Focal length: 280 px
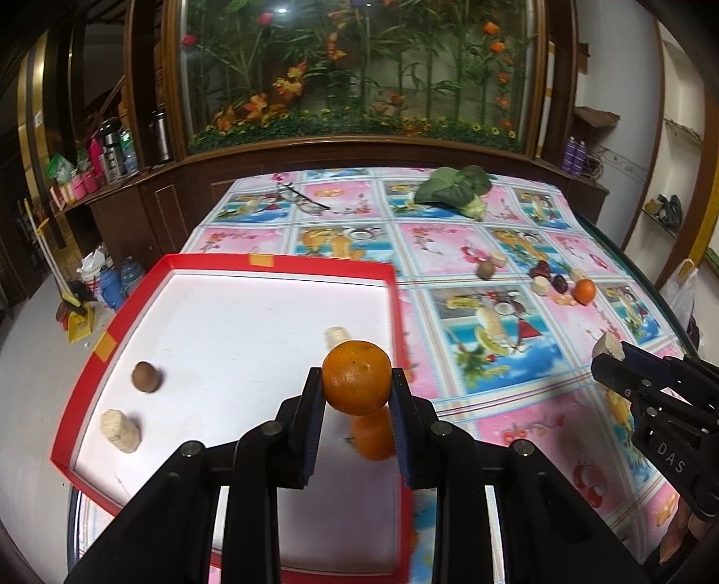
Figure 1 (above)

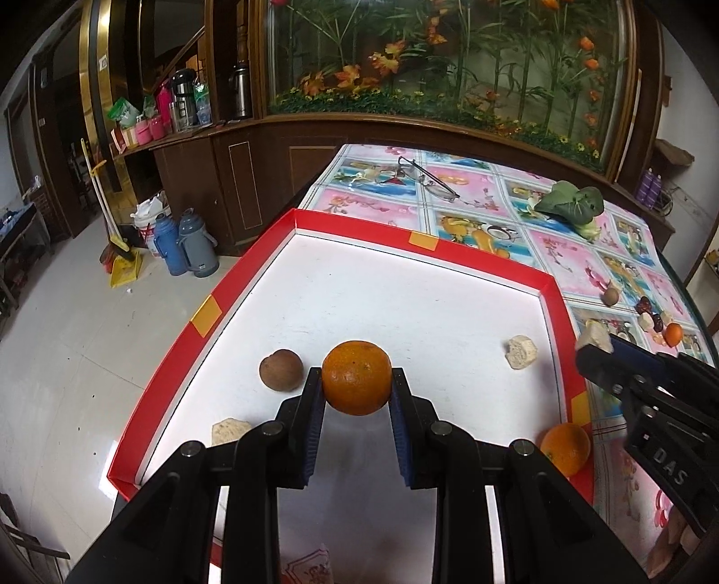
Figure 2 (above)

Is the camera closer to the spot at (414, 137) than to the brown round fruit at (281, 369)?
Nope.
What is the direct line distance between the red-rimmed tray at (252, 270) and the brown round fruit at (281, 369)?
Best guess: 3.8 inches.
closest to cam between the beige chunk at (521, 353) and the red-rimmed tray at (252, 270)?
That's the beige chunk.
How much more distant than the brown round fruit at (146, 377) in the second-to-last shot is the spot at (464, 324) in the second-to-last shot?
by 3.3 inches
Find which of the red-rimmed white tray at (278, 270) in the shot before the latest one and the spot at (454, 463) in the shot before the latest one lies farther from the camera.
Farther: the red-rimmed white tray at (278, 270) in the shot before the latest one
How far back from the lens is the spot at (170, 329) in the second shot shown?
41.9 inches or so.
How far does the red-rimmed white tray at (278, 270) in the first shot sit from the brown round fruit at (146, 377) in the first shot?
Close to 6.3 inches.
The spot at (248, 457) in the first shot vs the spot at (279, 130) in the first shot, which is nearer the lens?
The spot at (248, 457) in the first shot is closer to the camera.
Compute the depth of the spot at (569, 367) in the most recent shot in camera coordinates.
Roughly 6.0 inches from the viewpoint.
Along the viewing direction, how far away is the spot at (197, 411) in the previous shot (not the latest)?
Depth: 6.3 inches.
